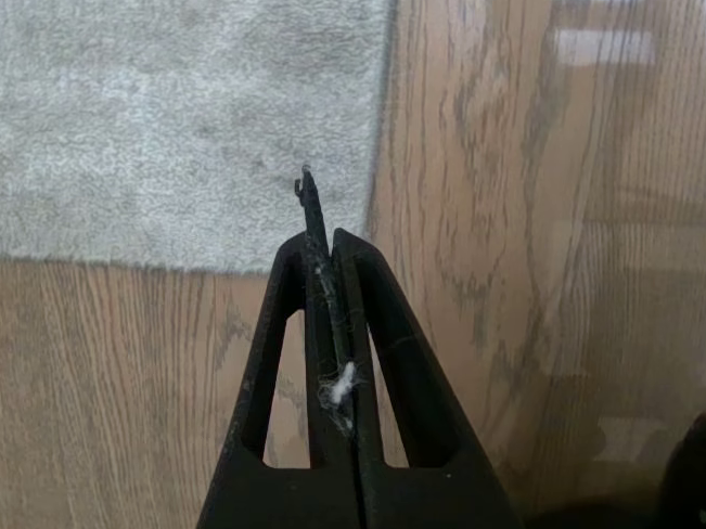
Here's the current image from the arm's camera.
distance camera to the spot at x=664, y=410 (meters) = 0.570
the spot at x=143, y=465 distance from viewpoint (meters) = 0.555
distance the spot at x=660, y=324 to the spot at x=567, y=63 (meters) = 0.208
